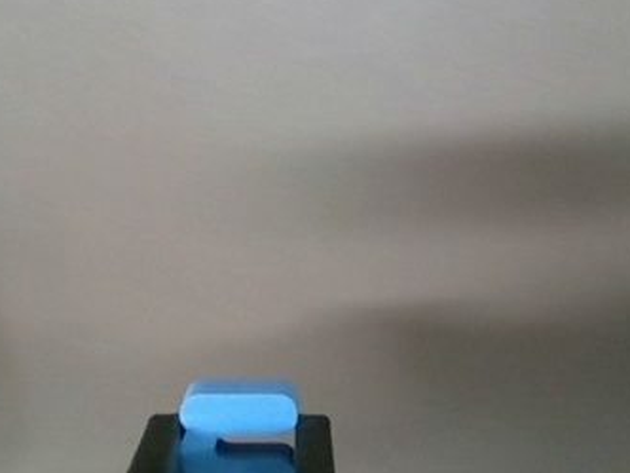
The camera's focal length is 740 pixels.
range to pixel (285, 61) (cm): 24.9
foreground pick, pixel (124, 227) vs pixel (598, 143): pixel (598, 143)
estimated depth of pixel (380, 105) (cm): 24.8
